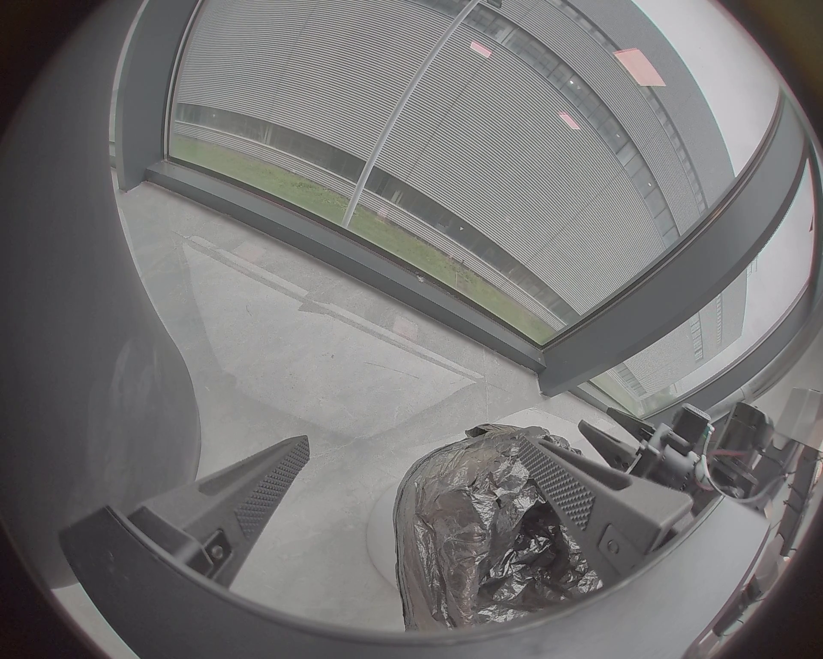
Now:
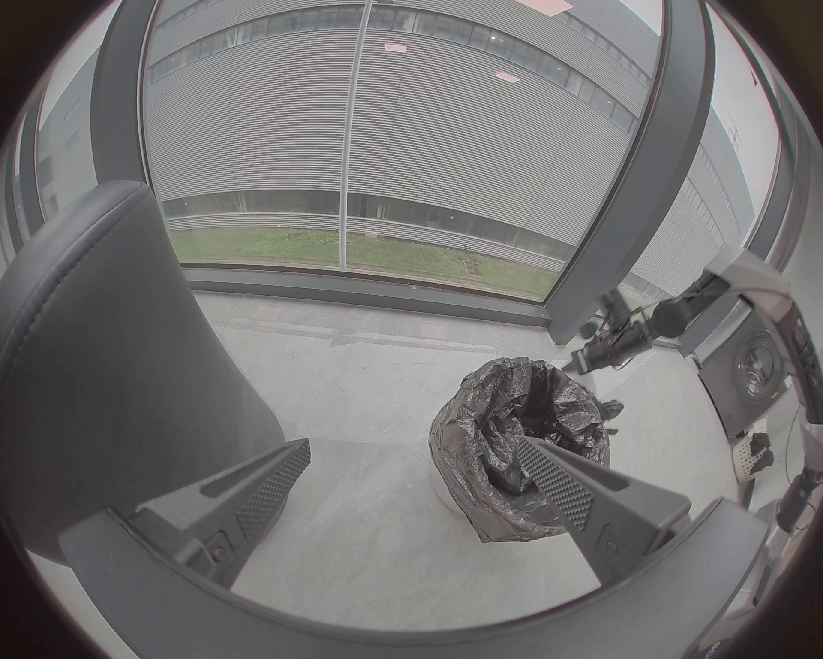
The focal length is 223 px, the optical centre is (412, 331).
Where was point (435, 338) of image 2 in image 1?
[426, 346]
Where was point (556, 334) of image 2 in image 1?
[546, 384]
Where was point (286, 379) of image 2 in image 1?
[227, 337]
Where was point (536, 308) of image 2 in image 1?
[535, 350]
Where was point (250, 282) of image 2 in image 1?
[233, 201]
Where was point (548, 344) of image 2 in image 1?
[535, 391]
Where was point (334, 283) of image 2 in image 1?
[331, 239]
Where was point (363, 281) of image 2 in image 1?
[366, 250]
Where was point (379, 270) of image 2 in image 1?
[388, 245]
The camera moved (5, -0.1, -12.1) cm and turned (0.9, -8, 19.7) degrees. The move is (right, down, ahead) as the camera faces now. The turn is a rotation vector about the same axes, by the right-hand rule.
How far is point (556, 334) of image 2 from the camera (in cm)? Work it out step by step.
Match in image 1: (546, 384)
Lens distortion: too large to triangulate
Depth: about 71.3 cm
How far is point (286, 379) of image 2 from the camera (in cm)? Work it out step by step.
Match in image 1: (227, 337)
Lens distortion: too large to triangulate
Depth: about 44.9 cm
